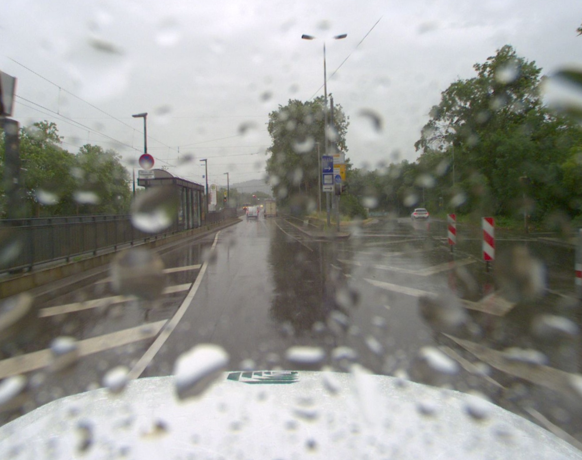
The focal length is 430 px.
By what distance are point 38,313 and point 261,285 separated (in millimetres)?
4034

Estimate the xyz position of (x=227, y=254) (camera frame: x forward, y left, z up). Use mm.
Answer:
(56450, 8570, -3069)

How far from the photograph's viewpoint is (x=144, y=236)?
576 inches

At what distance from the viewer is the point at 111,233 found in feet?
37.7

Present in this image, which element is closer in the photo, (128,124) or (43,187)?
(128,124)

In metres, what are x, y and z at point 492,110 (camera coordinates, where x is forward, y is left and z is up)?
(31.25, -13.97, 8.35)

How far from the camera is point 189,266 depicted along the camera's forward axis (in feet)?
37.4

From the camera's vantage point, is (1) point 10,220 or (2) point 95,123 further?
(2) point 95,123

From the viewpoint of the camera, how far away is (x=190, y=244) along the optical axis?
1853 centimetres

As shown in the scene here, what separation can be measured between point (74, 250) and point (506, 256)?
9.85 m

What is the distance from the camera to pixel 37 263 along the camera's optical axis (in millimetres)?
7787

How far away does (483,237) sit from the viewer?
10545 millimetres

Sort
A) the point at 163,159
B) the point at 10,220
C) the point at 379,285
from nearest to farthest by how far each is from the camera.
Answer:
the point at 10,220 < the point at 379,285 < the point at 163,159

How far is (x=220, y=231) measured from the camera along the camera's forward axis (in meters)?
29.6

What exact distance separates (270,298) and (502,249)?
5997mm

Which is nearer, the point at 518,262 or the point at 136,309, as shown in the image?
the point at 136,309

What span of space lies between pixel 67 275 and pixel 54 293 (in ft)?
4.64

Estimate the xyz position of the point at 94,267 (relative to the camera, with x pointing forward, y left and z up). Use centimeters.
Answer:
(994, 470, -88)

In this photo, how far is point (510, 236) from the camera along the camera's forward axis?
10342 mm

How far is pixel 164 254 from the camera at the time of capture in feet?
48.4

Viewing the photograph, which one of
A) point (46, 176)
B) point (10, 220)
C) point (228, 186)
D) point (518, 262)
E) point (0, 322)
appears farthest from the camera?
point (46, 176)

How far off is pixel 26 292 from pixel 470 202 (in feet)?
132

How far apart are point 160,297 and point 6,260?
2610mm
